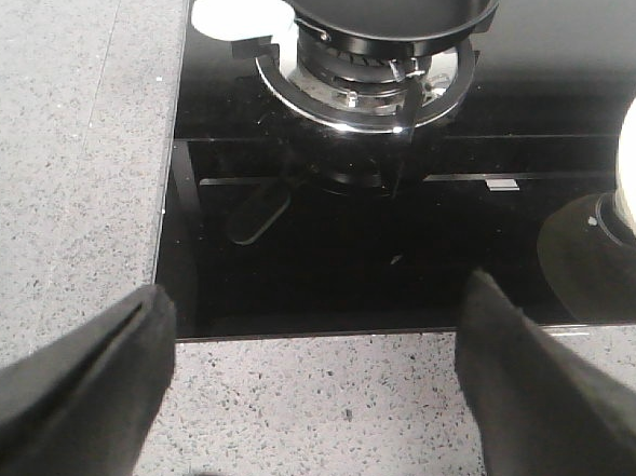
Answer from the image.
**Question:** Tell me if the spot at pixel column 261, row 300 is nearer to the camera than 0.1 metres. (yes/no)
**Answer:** no

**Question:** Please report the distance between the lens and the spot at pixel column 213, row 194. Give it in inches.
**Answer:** 13.9 inches

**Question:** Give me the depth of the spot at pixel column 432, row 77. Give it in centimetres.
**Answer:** 41.6 centimetres

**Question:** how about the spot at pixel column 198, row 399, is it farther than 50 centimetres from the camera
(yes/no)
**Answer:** no

